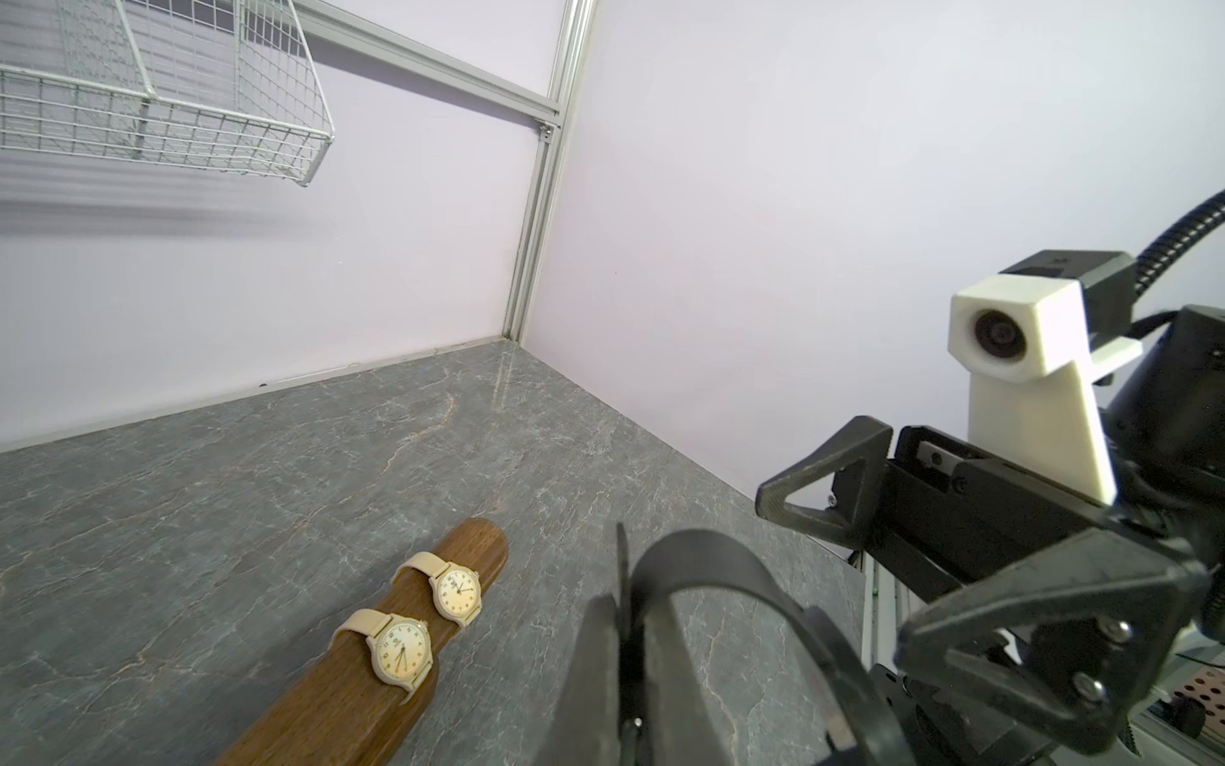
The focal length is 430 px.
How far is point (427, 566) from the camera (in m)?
0.295
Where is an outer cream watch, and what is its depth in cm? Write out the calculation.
Location: (453, 581)
Edge pixels: (414, 554), (479, 611)
Size in pixels = √((479 - 414)² + (611 - 554)²) = 86 px
Real size ≈ 5.8 cm
Depth = focal length × real size / size in pixels = 430 × 5.8 / 86 = 29.0 cm
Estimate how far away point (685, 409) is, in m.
0.743
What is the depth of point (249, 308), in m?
0.504
